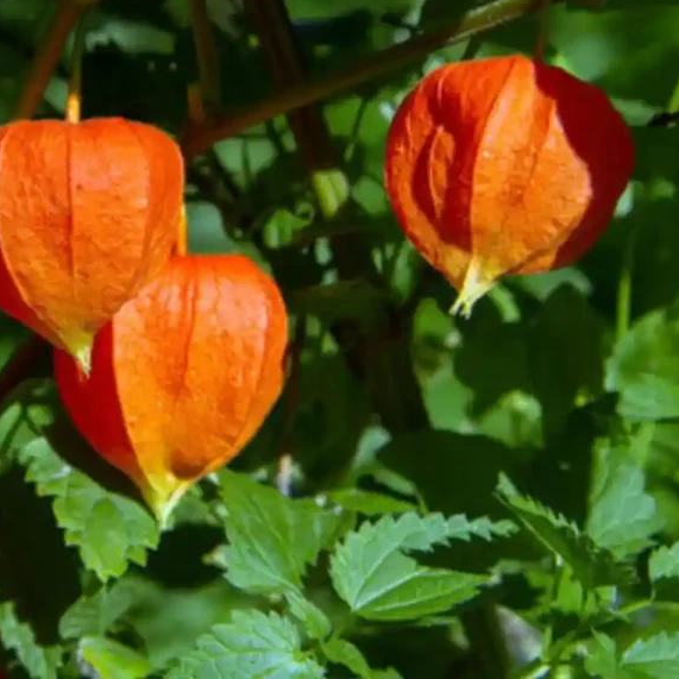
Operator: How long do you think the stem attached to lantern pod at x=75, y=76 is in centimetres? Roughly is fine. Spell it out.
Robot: Two centimetres.
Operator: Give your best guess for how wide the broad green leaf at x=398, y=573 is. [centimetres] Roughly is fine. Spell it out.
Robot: Two centimetres.
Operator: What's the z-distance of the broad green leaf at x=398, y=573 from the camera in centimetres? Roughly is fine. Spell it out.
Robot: Forty-four centimetres.
